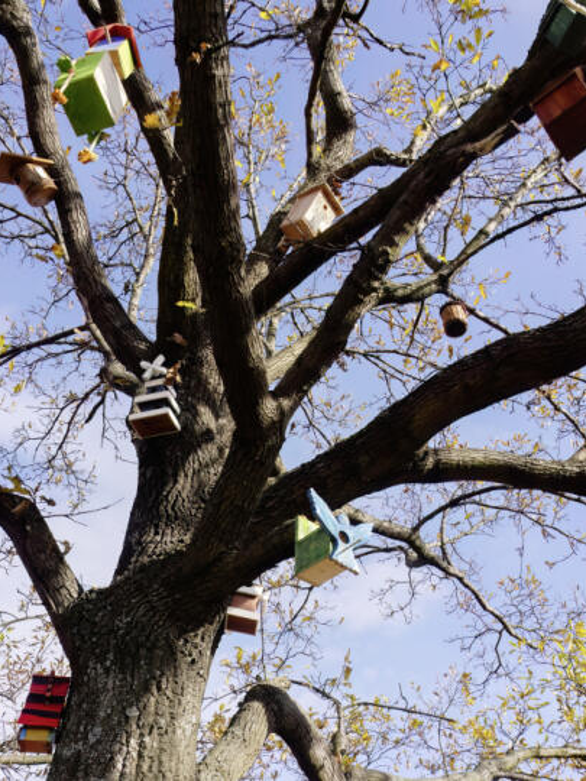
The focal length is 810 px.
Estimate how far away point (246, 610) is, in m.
4.109
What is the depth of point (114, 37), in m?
3.445
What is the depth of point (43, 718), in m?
3.850
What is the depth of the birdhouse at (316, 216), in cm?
405.9
